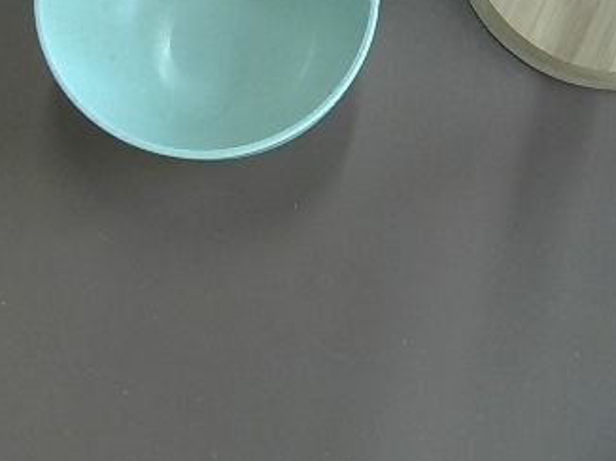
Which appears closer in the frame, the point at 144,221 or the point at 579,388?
the point at 579,388

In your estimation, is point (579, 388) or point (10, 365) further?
point (10, 365)

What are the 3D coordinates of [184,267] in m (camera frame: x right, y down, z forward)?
(-0.053, 0.016, 0.392)

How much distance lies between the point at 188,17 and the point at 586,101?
0.183 m

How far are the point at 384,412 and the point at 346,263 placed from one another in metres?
0.067

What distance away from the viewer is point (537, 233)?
379mm

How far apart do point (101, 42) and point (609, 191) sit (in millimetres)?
229

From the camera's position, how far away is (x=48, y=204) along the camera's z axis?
1.320 ft

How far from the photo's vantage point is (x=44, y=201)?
0.403m

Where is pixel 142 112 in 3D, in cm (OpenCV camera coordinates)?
(-6.8, -5.0, 37.7)

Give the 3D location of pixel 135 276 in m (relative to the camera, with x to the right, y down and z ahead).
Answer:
(-0.075, 0.020, 0.394)

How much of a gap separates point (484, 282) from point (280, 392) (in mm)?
100

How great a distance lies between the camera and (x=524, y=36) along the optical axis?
0.382 m

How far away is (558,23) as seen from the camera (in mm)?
381

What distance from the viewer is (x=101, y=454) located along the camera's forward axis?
0.384 metres

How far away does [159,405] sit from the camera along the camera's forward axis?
38.4 cm

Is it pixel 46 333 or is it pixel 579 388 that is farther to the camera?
pixel 46 333

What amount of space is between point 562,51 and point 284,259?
154mm

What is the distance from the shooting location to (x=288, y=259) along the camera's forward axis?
0.388 meters

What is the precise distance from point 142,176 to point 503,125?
163 millimetres

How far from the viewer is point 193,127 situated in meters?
0.382
